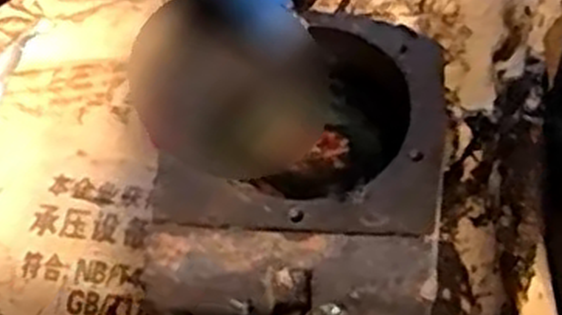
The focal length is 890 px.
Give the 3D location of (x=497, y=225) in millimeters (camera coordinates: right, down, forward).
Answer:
(124, 39, 501)

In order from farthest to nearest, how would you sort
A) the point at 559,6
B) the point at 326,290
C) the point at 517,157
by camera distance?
the point at 559,6, the point at 517,157, the point at 326,290

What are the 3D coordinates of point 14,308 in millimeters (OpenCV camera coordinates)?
(-150, 85, 522)

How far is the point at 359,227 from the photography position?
45.7 cm

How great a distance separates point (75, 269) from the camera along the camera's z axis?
0.526 meters

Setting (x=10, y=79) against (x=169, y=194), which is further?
(x=10, y=79)

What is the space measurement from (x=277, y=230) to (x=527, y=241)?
0.436 feet

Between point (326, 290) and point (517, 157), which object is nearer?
point (326, 290)

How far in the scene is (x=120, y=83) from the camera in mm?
572

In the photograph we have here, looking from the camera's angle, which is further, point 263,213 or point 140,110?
point 140,110

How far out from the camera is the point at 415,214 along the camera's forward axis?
0.459 meters

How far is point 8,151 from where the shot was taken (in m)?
0.551

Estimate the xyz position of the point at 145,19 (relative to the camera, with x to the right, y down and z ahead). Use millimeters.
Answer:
(-89, -91, 591)

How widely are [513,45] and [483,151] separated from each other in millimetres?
69

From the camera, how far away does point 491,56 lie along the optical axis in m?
0.550

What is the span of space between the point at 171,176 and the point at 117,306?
91 mm

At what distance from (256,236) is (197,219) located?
3.5 centimetres

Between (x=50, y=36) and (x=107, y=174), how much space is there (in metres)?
0.099

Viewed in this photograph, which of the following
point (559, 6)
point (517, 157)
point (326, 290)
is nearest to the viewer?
point (326, 290)

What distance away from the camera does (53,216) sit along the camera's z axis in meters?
0.535

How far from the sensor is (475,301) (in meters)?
0.506

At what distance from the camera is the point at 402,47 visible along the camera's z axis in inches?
20.14

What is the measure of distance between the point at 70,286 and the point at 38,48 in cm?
15.3
